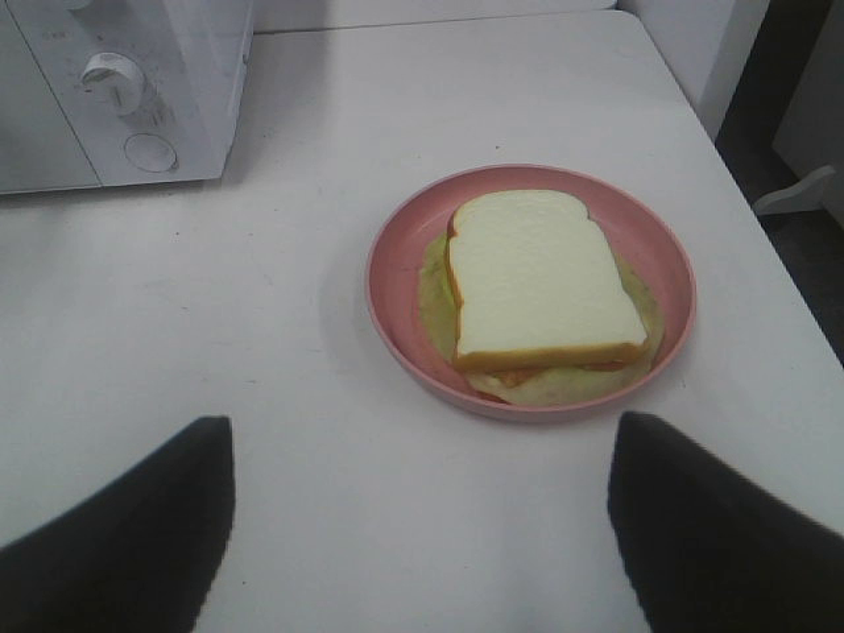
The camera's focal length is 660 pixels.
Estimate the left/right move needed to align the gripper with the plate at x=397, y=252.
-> 1 cm to the left.
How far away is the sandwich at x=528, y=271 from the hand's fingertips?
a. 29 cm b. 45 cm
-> a. 29 cm
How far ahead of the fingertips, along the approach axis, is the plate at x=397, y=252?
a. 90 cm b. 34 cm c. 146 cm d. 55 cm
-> b. 34 cm
